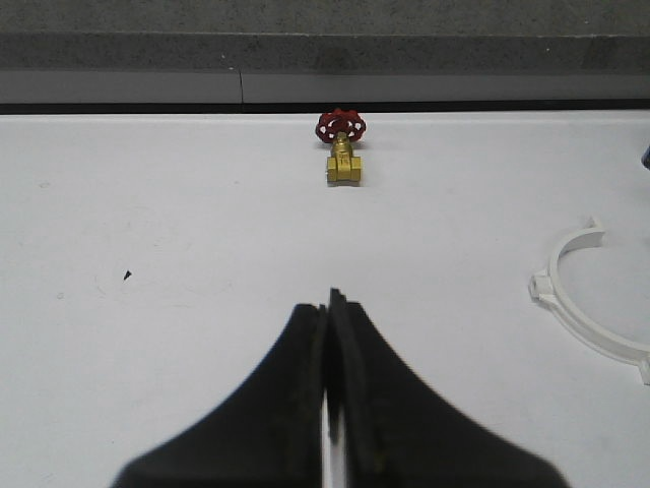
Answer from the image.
Question: Is the surface at (321,219) nearer than 260 millimetres to the camera or not? (yes/no)
Answer: No

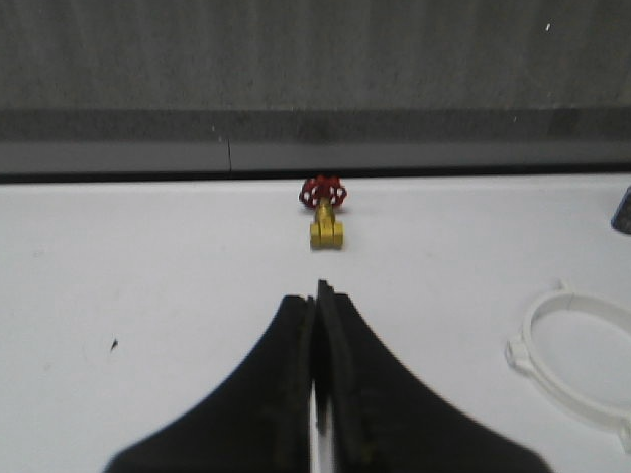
Question: Is the surface at (476,72) nearer than 800 millimetres to the camera or not? (yes/no)
Answer: Yes

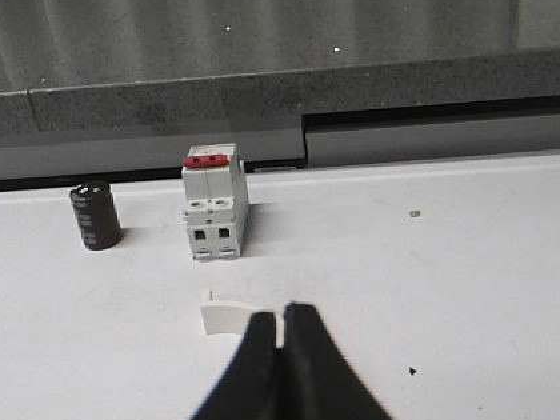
Question: Is the surface at (536,86) nearer than 1000 millimetres to the camera or not? (yes/no)
Answer: Yes

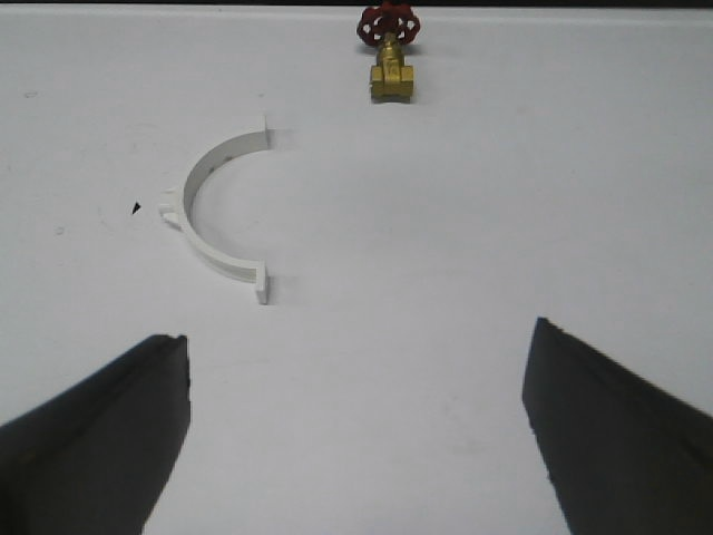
Question: Is the surface at (236,91) nearer than 1000 millimetres to the camera or not? (yes/no)
Answer: Yes

